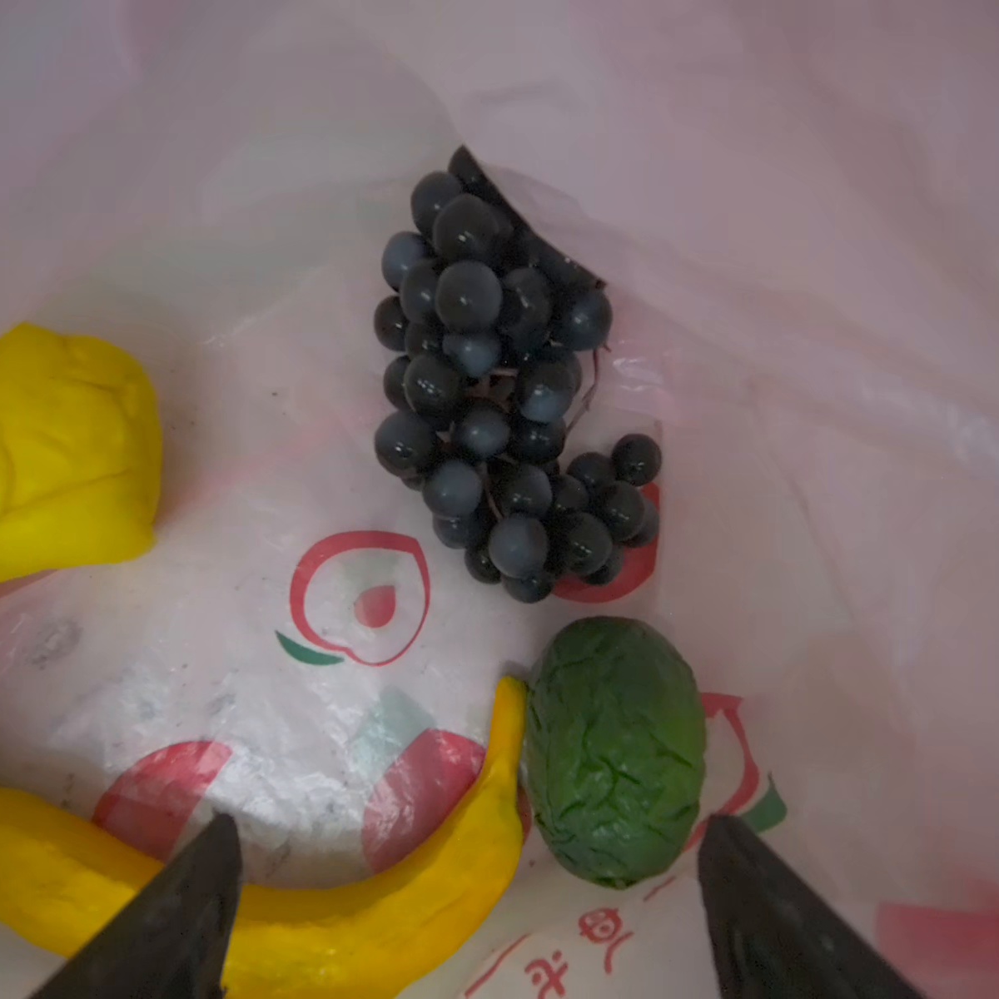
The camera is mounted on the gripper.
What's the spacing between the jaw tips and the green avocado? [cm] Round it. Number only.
7

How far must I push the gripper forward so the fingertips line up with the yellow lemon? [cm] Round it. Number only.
7

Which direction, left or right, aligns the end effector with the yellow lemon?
left

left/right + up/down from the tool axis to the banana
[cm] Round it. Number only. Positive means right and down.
(-6, 9)

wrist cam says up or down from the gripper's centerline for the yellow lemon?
up

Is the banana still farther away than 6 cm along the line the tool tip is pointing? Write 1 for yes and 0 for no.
0

